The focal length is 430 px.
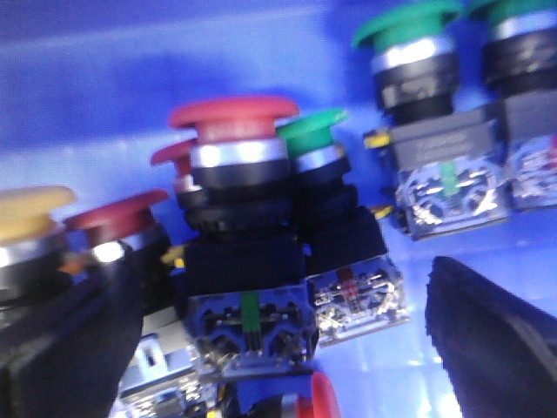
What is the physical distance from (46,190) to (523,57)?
0.512 feet

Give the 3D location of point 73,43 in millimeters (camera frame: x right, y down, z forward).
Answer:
(-81, -58, 171)

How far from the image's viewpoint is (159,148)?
0.172 m

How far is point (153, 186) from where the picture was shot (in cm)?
17.2

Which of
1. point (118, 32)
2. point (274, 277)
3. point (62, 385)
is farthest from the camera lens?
point (118, 32)

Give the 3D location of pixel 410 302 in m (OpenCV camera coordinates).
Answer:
(0.052, 0.045, 0.172)

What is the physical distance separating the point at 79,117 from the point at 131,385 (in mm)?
102

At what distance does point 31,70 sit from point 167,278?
100 mm

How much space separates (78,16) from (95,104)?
0.033 metres

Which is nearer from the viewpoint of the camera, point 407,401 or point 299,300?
point 299,300

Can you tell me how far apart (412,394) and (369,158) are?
94 mm

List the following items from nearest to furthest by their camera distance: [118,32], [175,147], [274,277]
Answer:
[274,277] → [175,147] → [118,32]

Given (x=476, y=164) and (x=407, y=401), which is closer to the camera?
(x=476, y=164)

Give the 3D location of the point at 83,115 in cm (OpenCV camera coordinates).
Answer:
(-7.8, -3.0, 17.2)

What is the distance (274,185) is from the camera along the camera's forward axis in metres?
0.120

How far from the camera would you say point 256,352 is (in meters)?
0.117

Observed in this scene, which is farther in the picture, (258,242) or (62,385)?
(258,242)

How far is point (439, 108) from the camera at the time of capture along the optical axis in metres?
0.146

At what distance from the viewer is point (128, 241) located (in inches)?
5.51

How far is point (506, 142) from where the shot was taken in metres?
0.145

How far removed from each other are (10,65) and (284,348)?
0.151 meters

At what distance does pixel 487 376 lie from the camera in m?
0.086

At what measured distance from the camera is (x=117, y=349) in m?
0.100
